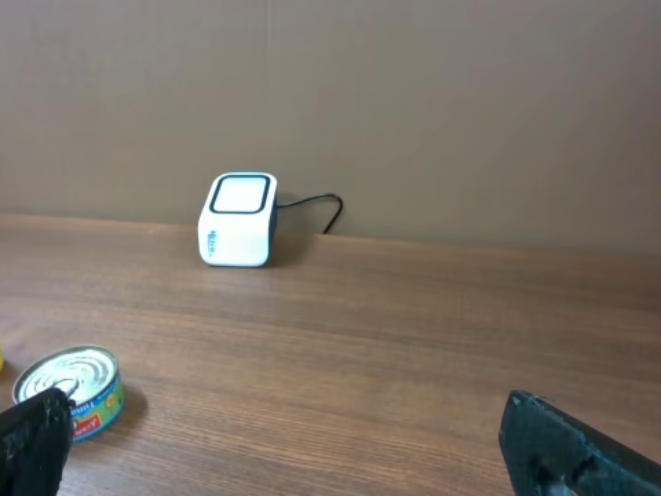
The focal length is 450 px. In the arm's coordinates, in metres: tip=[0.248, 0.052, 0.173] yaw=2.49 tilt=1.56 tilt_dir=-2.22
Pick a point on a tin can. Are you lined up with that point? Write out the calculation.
Tin can: pixel (77, 371)
Spot straight below the gripper: below the picture
Gap right in the picture ≈ -0.166 m
Gap up in the picture ≈ 0.194 m
Picture right, in the arm's axes = (cos(yaw), sin(yaw)) = (cos(2.49), sin(2.49)) = (-0.795, 0.606)
Picture up, in the arm's axes = (-sin(yaw), cos(yaw)) = (-0.606, -0.795)
Move = gap right × picture right + gap up × picture up = -0.166 × (-0.795, 0.606) + 0.194 × (-0.606, -0.795) = (0.014, -0.255) m
Target = tip + move = (0.248, 0.052) + (0.014, -0.255) = (0.262, -0.203) m
Length of the move = √(0.014² + (-0.255)²) = 0.255 m
Lined up (within 0.02 m)? 0.255 ≥ 0.02, so no
